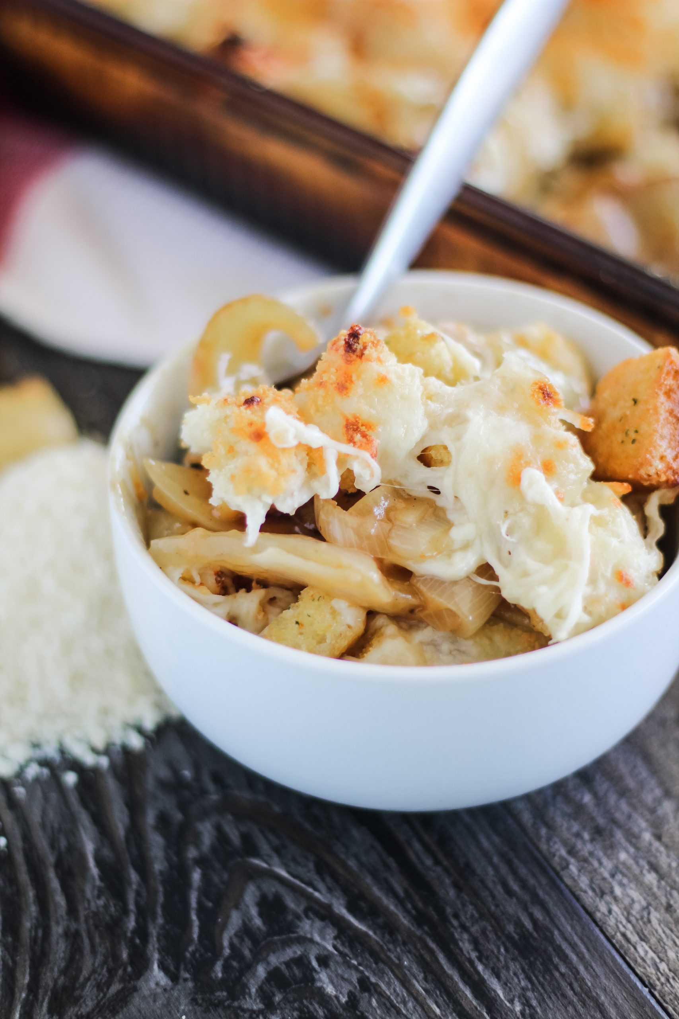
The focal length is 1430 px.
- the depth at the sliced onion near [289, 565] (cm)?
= 27.3
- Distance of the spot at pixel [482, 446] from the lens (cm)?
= 27.1
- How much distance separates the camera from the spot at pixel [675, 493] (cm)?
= 29.3
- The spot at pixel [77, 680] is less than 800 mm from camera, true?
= Yep.
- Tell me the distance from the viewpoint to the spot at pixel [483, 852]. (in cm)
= 29.2
